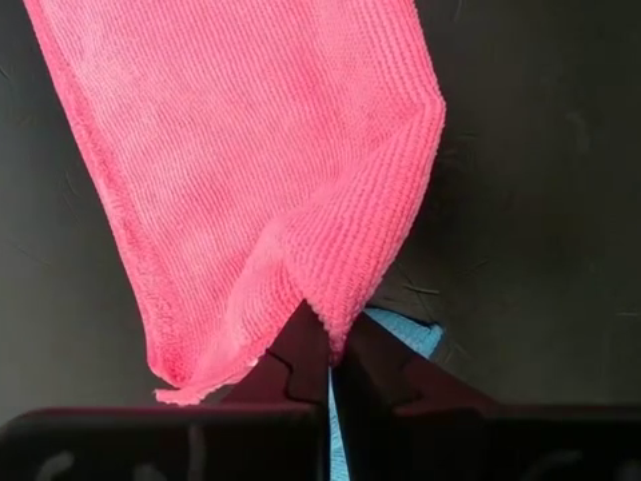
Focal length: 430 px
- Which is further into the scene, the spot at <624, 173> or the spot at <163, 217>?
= spot at <163, 217>
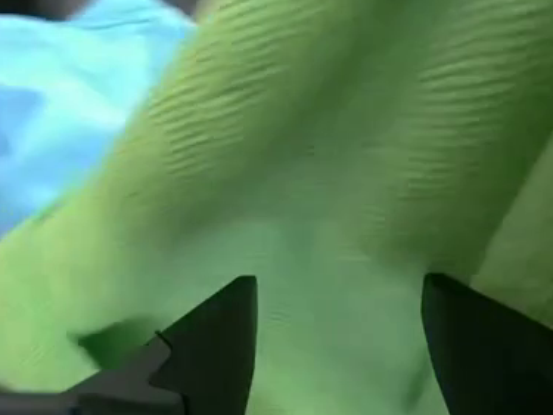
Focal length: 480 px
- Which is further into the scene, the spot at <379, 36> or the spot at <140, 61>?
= spot at <140, 61>
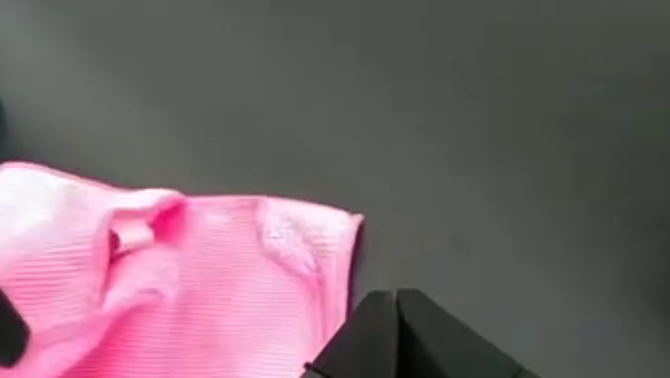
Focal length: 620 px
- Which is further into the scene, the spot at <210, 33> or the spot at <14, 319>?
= spot at <210, 33>
